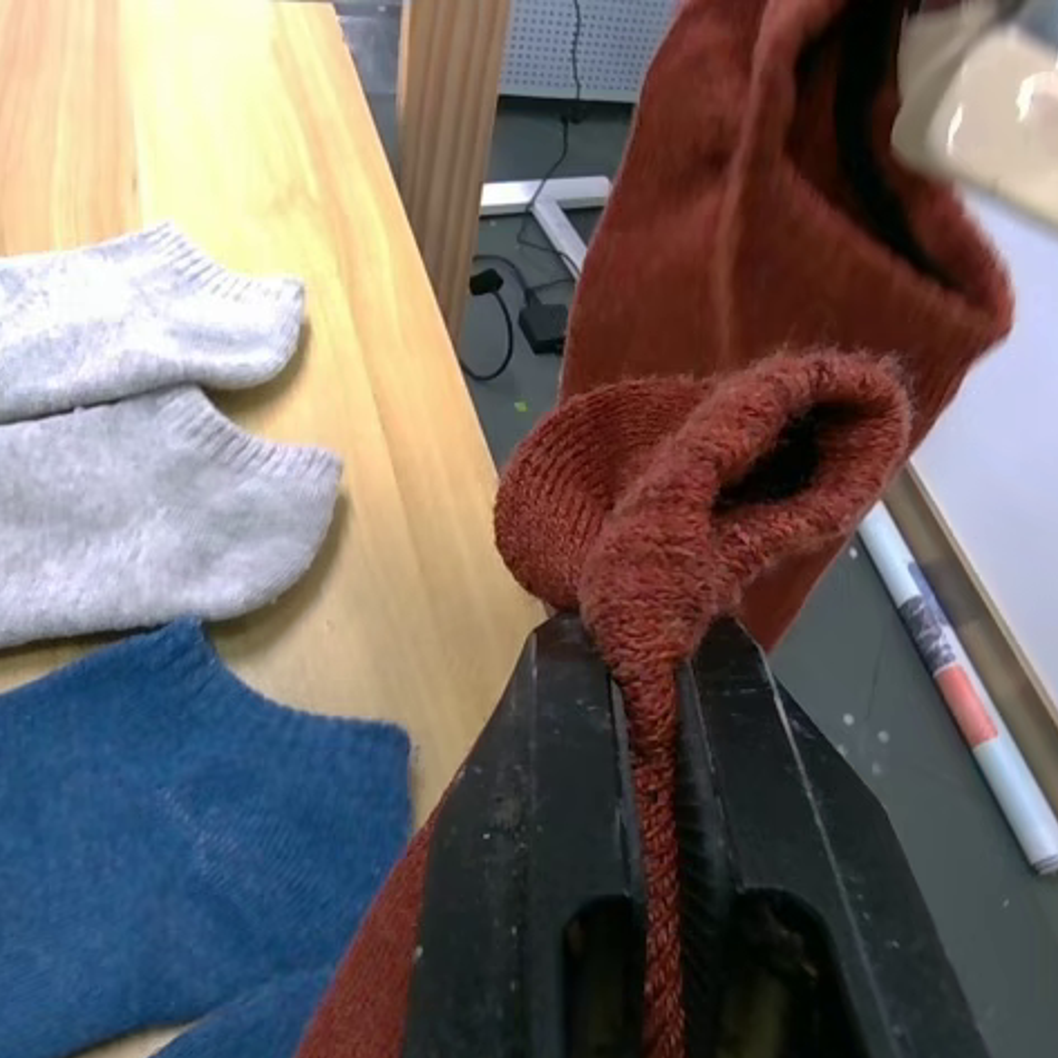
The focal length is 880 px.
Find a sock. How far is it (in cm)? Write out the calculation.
Location: (90, 855)
Edge pixels: (42, 681), (167, 1023)
Apparent size = sqrt((167 - 42)^2 + (1023 - 681)^2) = 364 px
Actual size ≈ 8.8 cm
Depth = focal length * actual size / apparent size = 880 * 8.8 / 364 = 21.3 cm
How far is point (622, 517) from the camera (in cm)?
8.1
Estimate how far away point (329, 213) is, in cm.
37.0
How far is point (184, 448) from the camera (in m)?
0.269
